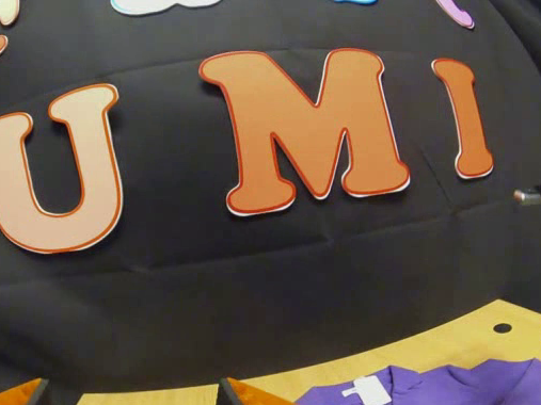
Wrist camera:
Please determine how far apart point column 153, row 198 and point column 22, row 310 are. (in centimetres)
18.9cm
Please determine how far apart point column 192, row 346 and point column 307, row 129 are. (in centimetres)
25.1cm
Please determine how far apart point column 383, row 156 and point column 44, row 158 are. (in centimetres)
31.0cm
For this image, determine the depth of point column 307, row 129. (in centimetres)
29.2cm
